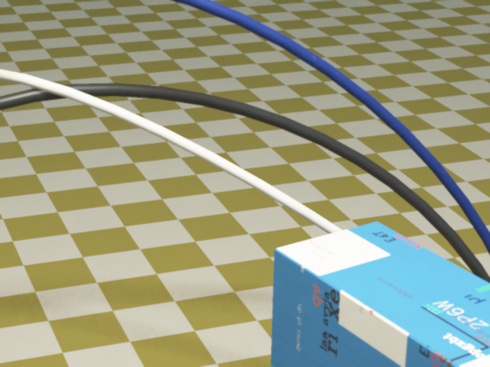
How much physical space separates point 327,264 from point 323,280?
15mm

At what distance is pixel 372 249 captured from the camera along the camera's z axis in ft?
1.835

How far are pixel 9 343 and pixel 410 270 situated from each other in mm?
409

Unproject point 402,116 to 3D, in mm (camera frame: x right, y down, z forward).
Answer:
(181, -77, 1350)

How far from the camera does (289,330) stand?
22.11 inches

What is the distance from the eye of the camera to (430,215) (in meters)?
0.754

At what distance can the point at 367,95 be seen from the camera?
0.666 m

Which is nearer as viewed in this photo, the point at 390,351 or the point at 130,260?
the point at 390,351

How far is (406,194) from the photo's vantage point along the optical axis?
0.750 m

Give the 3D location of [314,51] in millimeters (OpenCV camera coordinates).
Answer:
(95, -180, 1599)

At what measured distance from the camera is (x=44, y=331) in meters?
0.872

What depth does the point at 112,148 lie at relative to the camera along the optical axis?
4.050 feet

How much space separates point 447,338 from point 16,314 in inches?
19.26

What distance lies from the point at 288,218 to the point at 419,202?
1.085 feet

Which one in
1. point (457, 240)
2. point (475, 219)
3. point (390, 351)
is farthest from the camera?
point (457, 240)

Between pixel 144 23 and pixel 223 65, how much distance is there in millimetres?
243

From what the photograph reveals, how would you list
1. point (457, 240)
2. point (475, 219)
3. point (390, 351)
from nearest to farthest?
point (390, 351) → point (475, 219) → point (457, 240)

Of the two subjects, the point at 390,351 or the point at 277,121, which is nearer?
the point at 390,351

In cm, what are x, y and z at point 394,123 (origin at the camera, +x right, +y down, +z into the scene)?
(8.6, -3.5, 67.6)

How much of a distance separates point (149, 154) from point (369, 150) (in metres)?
0.233

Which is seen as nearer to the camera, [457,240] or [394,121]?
[394,121]

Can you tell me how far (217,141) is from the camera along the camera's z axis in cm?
126.0

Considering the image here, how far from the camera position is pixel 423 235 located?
1044mm
